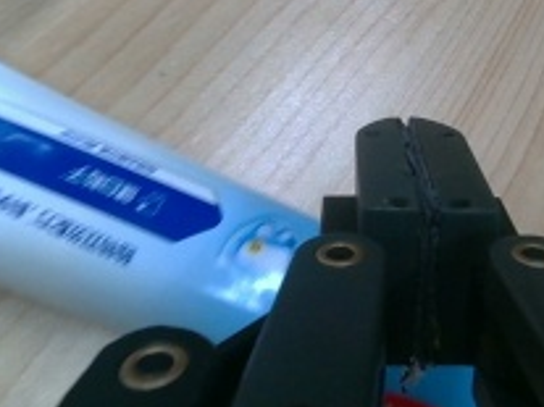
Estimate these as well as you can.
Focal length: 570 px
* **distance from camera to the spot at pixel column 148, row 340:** 6.6 centimeters
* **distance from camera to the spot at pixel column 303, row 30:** 17.1 centimeters
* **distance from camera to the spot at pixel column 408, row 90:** 16.2 centimeters
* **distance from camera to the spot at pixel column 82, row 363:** 14.0 centimeters
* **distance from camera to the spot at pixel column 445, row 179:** 9.0 centimeters
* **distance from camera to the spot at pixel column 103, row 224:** 11.8 centimeters
